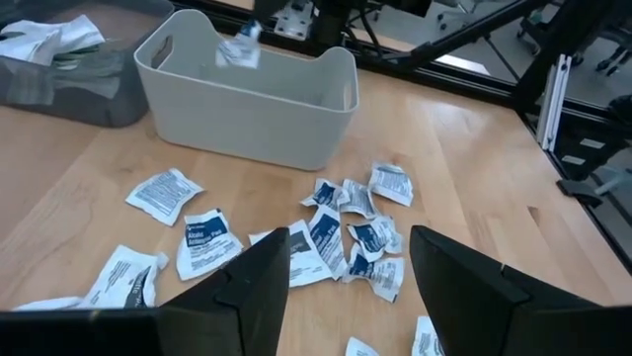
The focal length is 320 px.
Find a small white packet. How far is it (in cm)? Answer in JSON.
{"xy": [389, 182], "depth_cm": 33.3}
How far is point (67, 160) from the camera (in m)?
0.27
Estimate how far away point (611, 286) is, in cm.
31.8
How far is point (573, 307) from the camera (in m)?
0.06
